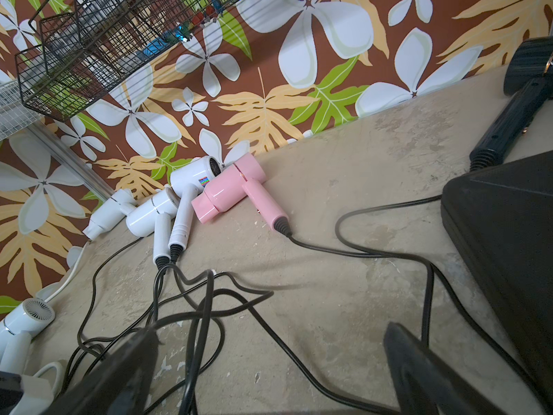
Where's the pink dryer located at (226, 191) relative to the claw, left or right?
The answer is left.

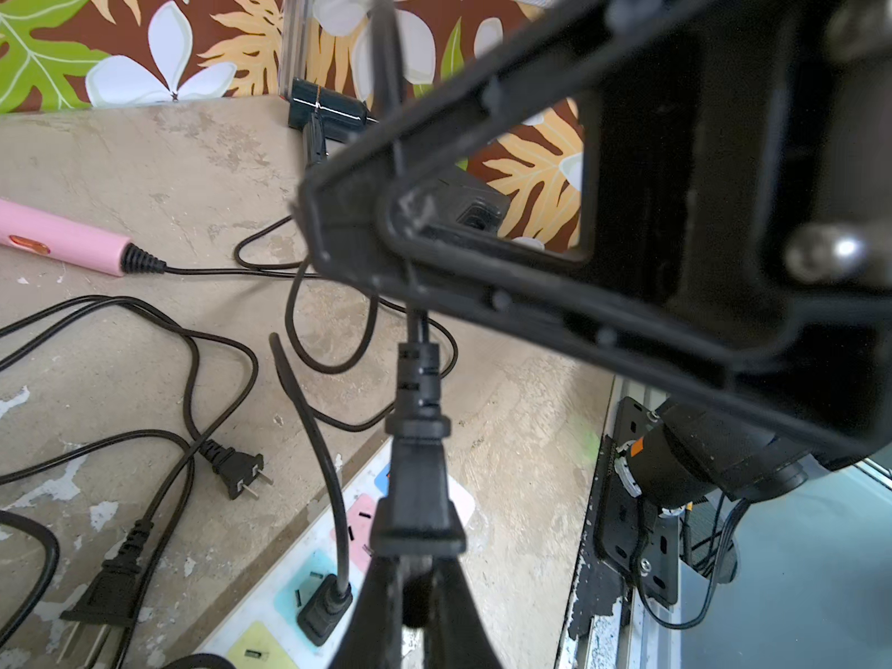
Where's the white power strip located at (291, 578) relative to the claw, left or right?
The answer is left.

